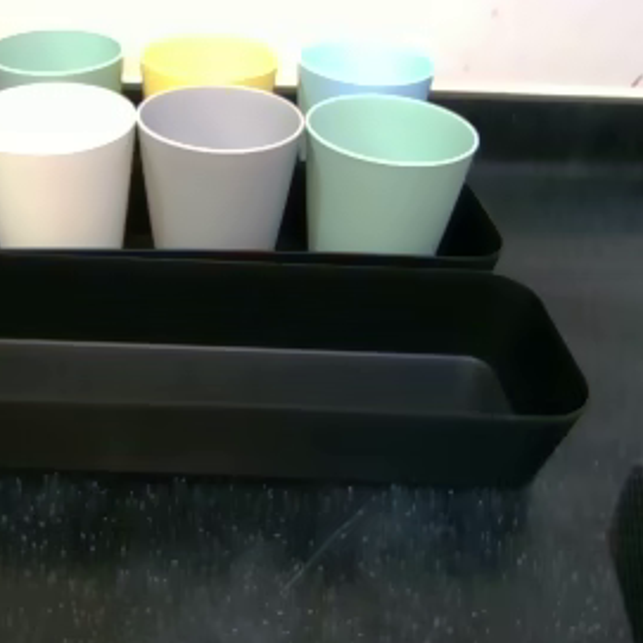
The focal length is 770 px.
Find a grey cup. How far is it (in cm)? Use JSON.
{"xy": [217, 129], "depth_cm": 37.6}
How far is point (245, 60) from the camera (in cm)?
43.4
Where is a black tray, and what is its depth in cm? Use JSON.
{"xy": [48, 361], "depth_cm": 33.8}
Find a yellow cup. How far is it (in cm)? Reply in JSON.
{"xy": [186, 62], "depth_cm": 43.1}
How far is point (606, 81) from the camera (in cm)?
55.6
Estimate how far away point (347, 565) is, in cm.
25.8
